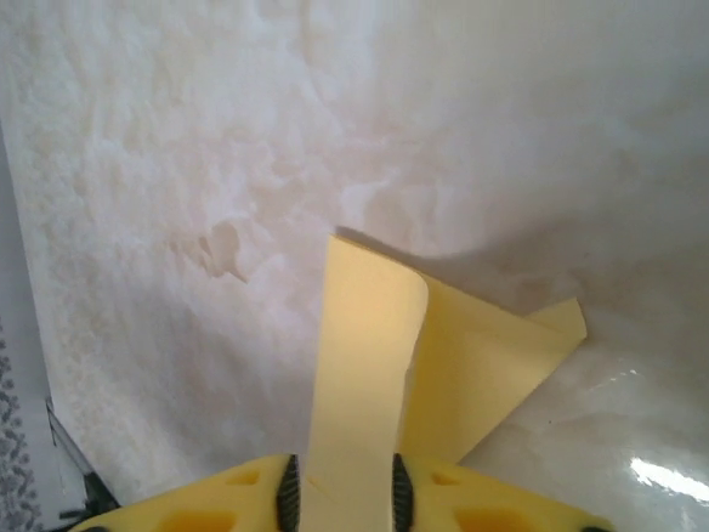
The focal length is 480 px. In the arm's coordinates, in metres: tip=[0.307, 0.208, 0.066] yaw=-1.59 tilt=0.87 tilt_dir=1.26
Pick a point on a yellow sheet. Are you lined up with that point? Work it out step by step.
Yellow sheet: pixel (469, 358)
Spot straight below the gripper: (490, 399)
Offset right in the image ≈ -0.007 m
Offset up in the image ≈ 0.010 m
Image right, in the arm's axes = (cos(yaw), sin(yaw)) = (cos(-1.59), sin(-1.59)) = (-0.019, -1.000)
Image up, in the arm's axes = (-sin(yaw), cos(yaw)) = (1.000, -0.019)
Move = offset right × image right + offset up × image up = -0.007 × (-0.019, -1.000) + 0.010 × (1.000, -0.019) = (0.010, 0.007) m
Target = tip + move = (0.307, 0.208) + (0.010, 0.007) = (0.317, 0.215) m
Length of the move = √(0.010² + 0.007²) = 0.012 m
Lined up (within 0.02 m)? 0.012 < 0.02, so yes
